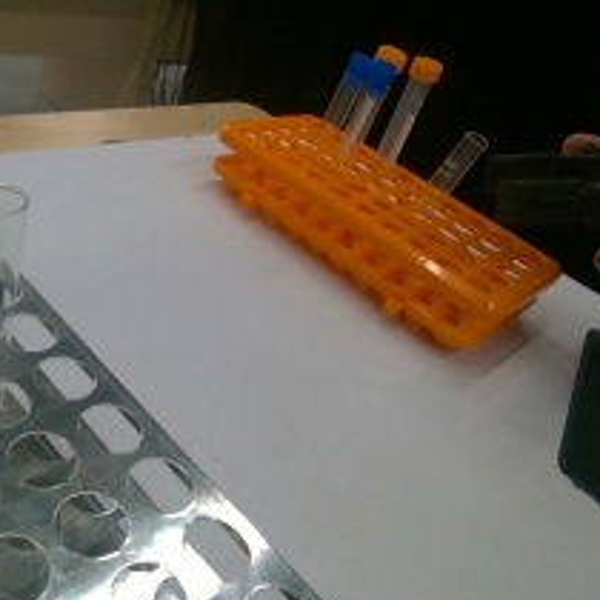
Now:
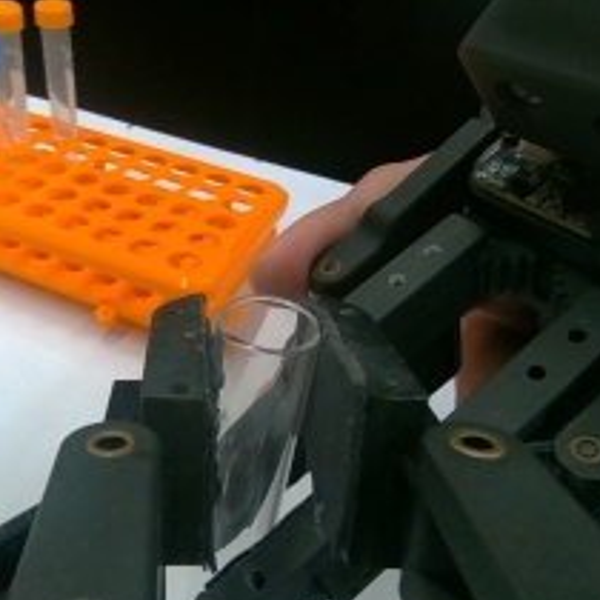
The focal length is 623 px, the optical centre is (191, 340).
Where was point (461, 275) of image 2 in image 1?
out of view
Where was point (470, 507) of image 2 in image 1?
on the gripper
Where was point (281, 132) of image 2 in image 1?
hidden
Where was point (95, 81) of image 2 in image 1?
hidden
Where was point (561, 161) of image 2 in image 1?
out of view
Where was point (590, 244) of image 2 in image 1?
out of view
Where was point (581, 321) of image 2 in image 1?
out of view
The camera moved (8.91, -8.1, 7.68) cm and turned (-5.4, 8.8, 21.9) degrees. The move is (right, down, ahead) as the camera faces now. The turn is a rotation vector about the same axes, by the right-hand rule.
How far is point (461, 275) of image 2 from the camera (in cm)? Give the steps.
Same point in image 1: out of view, so can't triangulate
Depth by eye ≈ 13.3 cm
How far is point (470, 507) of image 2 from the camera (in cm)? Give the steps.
Same point in image 1: it moves with the camera, so can't triangulate
Depth by eye ≈ 6.2 cm
